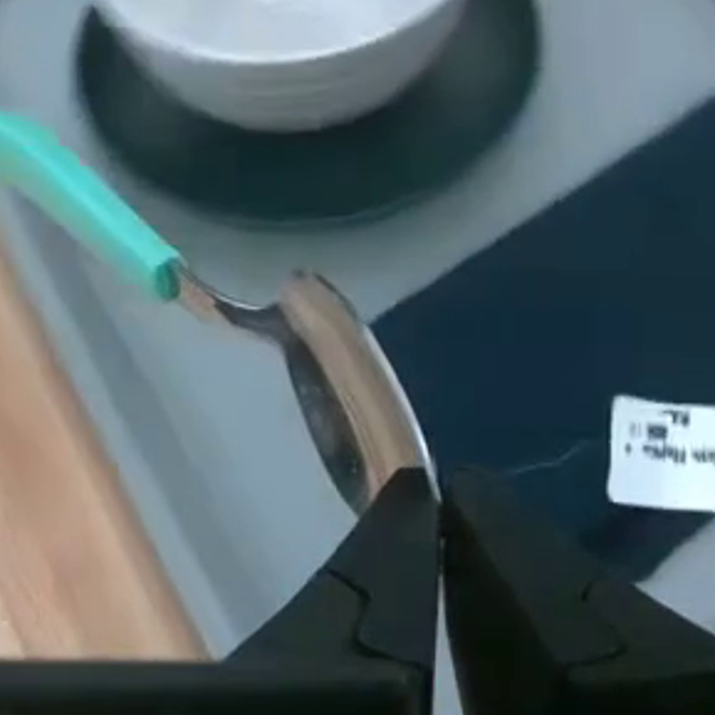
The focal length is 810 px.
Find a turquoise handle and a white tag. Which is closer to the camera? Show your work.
Turquoise handle: at (149, 256), depth ≈ 14.9 cm
White tag: at (671, 439), depth ≈ 27.7 cm
Compare the depths: 14.9 < 27.7
Closer: turquoise handle
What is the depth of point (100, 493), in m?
0.286
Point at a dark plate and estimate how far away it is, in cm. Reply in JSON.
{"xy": [342, 171], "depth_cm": 32.1}
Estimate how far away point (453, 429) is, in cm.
27.8
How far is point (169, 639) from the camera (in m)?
0.263
